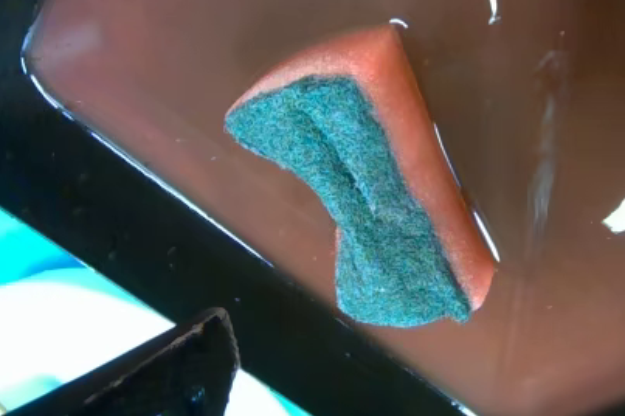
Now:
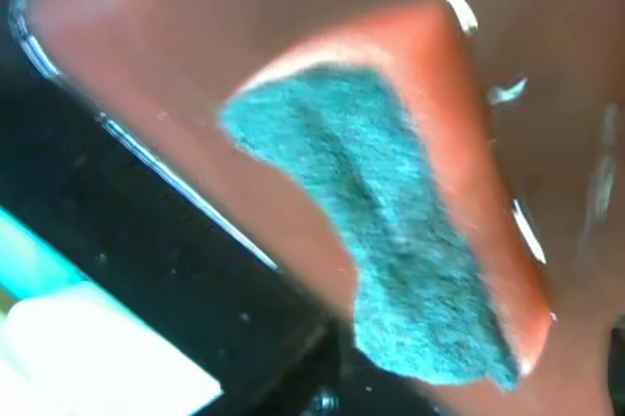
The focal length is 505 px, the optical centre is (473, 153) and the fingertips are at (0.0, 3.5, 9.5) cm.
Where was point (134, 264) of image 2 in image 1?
[137, 261]
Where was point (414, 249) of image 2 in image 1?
[383, 214]
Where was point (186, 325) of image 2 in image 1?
[188, 309]
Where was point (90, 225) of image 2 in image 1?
[97, 230]
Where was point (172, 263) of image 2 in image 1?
[171, 258]
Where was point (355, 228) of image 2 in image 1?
[337, 199]
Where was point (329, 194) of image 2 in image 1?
[316, 173]
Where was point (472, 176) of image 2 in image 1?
[423, 155]
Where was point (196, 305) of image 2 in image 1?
[194, 292]
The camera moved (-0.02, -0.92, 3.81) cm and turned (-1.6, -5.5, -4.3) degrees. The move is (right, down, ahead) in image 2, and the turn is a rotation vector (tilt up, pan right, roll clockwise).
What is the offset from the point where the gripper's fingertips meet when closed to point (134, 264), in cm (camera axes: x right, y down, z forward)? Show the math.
Match in image 1: (137, 261)
Lens distortion: small
With the camera's turn undone = (137, 261) rotated by (1.6, 5.5, 4.3) degrees = (198, 219)
Parallax in x = 198 - 134 = 64 px
Pixels from centre = 198 - 473 = -275 px
Depth = (focal length * move right - pixels from centre * move ahead) / parallax = (505 * (-0.02) - (-275) * 3.81) / 64 = (-10.1 - (-1047.75)) / 64 = 1037.65 / 64 = 16.2 cm
Right of the camera = (x - centre x) * depth / focal length = (134 - 473) * 16.2 / 505 = -10.9 cm
Down from the camera = (y - centre y) * depth / focal length = (264 - 153) * 16.2 / 505 = 3.6 cm
Offset = (right, down, depth) - fingertips = (-10.9, 3.6, 16.2) - (0.0, 3.5, 9.5) = (-10.9, 0.1, 6.7) cm
Between the fingers? no
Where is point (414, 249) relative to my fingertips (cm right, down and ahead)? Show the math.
Match in image 1: (383, 214)
Lens distortion: small
With the camera's turn undone = (383, 214) rotated by (1.6, 5.5, 4.3) degrees = (429, 194)
Parallax in y = 194 - 249 = -55 px
Pixels from centre = 194 - 153 = 41 px
Depth = (focal length * move down - pixels from centre * move ahead) / parallax = (505 * (-0.92) - 41 * 3.81) / (-55) = (-464.6 - 156.21) / (-55) = -620.81 / (-55) = 11.3 cm
Right of the camera = (x - centre x) * depth / focal length = (414 - 473) * 11.3 / 505 = -1.3 cm
Down from the camera = (y - centre y) * depth / focal length = (249 - 153) * 11.3 / 505 = 2.1 cm
Offset = (right, down, depth) - fingertips = (-1.3, 2.1, 11.3) - (0.0, 3.5, 9.5) = (-1.3, -1.4, 1.8) cm
Between the fingers? no
